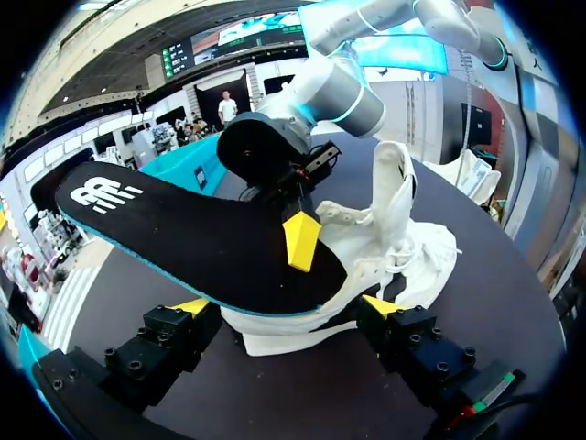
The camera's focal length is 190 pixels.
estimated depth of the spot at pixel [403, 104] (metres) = 2.817
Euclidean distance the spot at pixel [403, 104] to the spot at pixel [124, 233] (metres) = 4.298
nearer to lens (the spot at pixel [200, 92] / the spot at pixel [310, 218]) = spot at pixel [310, 218]
